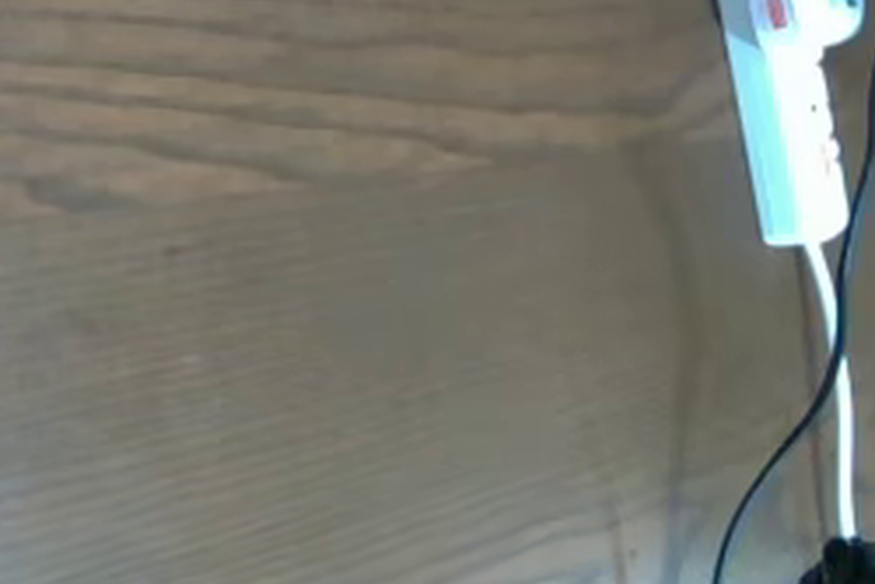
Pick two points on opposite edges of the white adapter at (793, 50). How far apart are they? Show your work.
Physical size ~ 5.8 cm
Edge pixels: (728, 63), (845, 40)
Size in the image = sqrt((845 - 728)**2 + (63 - 40)**2) = 119 px
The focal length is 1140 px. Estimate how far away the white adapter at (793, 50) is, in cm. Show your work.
Depth = focal length * physical size / size in the image = 1140 * 5.8 / 119 = 55.6 cm
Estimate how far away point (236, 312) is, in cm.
39.3
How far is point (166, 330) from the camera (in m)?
0.37
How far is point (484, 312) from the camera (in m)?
0.47
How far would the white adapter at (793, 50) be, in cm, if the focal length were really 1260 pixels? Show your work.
Depth = focal length * physical size / size in the image = 1260 * 5.8 / 119 = 61.4 cm
